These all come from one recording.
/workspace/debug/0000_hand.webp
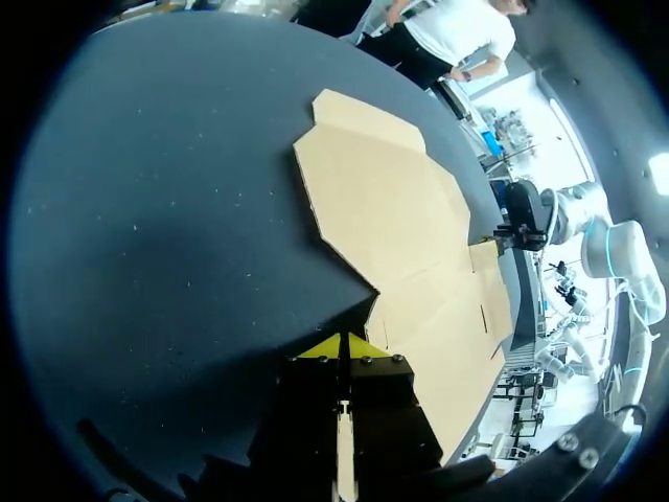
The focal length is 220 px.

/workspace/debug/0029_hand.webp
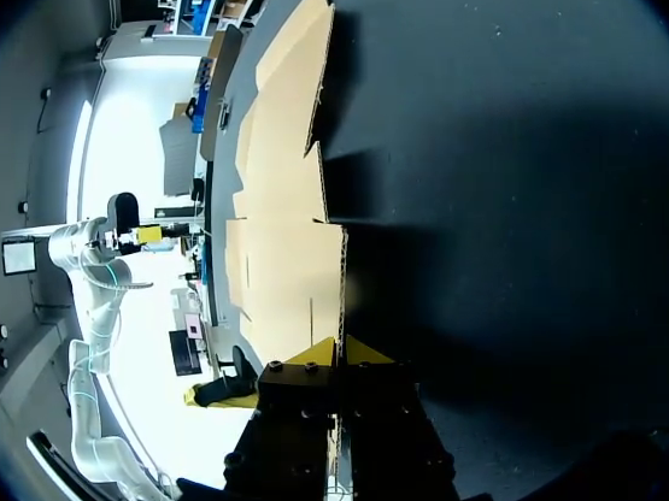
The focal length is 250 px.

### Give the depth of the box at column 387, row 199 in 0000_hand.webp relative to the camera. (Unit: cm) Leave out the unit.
17.8

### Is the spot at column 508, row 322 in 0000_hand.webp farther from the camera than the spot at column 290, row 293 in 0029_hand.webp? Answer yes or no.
yes

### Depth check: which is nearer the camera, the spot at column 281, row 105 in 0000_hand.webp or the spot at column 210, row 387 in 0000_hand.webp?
spot at column 210, row 387 in 0000_hand.webp

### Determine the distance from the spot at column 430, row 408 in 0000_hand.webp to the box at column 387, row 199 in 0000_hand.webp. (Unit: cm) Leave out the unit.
18.7

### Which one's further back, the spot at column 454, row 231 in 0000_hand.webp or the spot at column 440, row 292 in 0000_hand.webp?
spot at column 454, row 231 in 0000_hand.webp

